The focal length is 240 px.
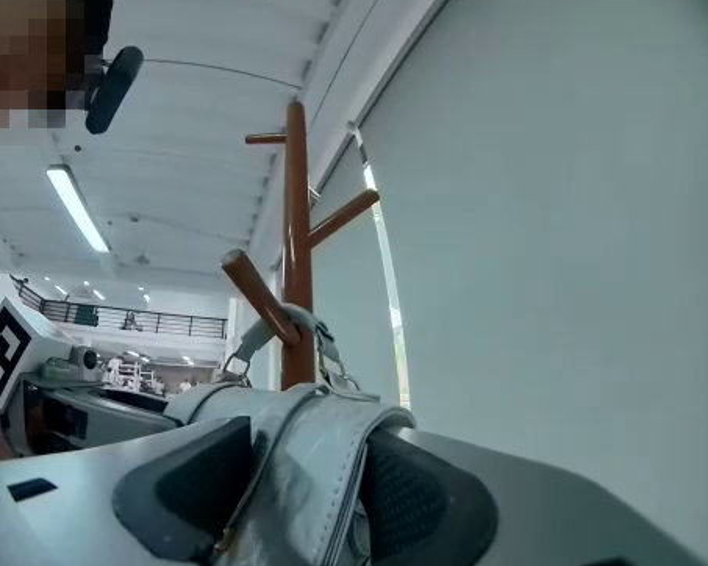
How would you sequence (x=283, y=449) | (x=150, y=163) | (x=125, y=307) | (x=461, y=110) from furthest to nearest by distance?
(x=125, y=307), (x=150, y=163), (x=461, y=110), (x=283, y=449)

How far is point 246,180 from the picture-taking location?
5.935 ft

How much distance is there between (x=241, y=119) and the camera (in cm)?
133.1

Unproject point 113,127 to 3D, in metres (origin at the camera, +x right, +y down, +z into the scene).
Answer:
(-1.613, -1.192, 0.979)

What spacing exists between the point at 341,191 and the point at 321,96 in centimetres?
56.4

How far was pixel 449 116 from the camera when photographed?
0.700 m

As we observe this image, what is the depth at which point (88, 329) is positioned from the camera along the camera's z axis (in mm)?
2257

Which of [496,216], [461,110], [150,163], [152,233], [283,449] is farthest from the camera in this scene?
[152,233]

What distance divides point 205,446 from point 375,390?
2.795ft

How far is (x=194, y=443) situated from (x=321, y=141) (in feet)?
5.273

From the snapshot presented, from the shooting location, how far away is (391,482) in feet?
0.218

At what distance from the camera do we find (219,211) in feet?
6.743

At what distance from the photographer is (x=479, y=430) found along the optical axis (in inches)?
19.08

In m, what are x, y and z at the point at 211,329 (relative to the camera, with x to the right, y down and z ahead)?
(-2.200, 0.709, 3.191)

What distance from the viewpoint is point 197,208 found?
6.345 feet

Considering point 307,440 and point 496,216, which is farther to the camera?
point 496,216

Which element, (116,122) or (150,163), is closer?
(116,122)

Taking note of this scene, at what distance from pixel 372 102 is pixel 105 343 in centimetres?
454.9

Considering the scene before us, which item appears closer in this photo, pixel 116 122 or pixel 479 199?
pixel 479 199

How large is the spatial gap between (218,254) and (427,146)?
2709 millimetres

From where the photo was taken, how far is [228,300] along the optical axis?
3.295m

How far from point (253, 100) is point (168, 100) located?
574mm

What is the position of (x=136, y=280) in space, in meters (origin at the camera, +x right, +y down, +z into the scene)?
(-2.967, -0.095, 2.413)
